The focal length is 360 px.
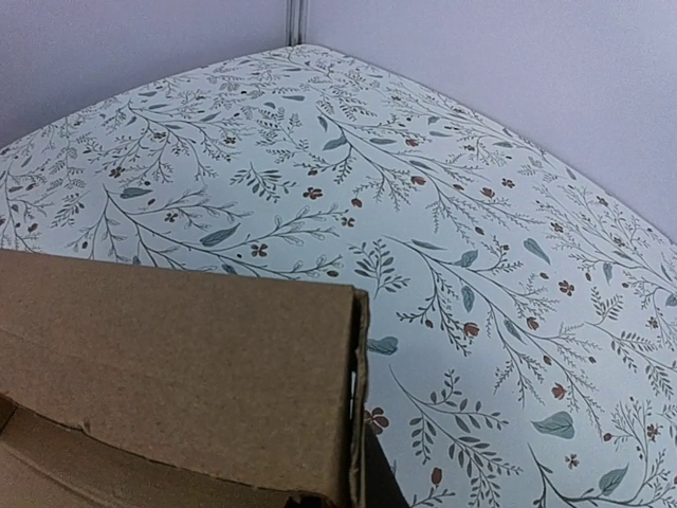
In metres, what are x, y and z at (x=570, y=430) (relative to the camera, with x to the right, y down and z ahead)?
(0.150, 0.116, 0.181)

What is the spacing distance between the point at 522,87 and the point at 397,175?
259mm

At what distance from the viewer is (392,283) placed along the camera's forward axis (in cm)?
25.4

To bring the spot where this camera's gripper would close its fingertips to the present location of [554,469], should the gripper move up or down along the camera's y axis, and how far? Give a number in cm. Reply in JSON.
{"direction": "down", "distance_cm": 7.9}

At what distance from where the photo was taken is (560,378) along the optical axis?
8.16 inches

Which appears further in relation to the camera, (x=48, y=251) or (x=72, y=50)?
(x=72, y=50)

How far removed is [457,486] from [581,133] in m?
0.44

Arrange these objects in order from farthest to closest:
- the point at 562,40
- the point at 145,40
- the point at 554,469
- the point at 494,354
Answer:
the point at 145,40 → the point at 562,40 → the point at 494,354 → the point at 554,469

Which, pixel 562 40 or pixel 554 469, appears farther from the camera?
pixel 562 40

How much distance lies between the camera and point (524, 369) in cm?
21.2

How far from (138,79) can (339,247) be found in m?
0.50

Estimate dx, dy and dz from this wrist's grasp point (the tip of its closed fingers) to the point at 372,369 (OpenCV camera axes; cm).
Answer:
(1.8, 1.7, 11.4)

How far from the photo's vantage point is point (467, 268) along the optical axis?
0.27 m

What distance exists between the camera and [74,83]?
41.7cm

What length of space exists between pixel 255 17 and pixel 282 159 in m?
0.45

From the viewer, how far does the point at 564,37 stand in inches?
13.33

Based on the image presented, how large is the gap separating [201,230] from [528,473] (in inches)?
11.25

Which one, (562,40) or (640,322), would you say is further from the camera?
(562,40)

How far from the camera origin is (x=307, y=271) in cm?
25.5

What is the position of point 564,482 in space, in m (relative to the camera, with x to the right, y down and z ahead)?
(0.136, 0.139, 0.158)

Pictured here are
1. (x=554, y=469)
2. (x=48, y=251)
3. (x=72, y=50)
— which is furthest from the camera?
(x=72, y=50)

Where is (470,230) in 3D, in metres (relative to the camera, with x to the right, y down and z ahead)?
(0.113, -0.019, 0.300)

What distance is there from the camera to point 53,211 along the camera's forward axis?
0.27m

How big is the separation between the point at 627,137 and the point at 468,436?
413mm

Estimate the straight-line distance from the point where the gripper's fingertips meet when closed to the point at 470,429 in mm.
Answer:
128

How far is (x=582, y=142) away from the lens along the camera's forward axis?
392mm

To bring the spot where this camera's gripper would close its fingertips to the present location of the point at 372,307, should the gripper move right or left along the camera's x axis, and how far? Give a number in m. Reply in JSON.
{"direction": "right", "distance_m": 0.021}
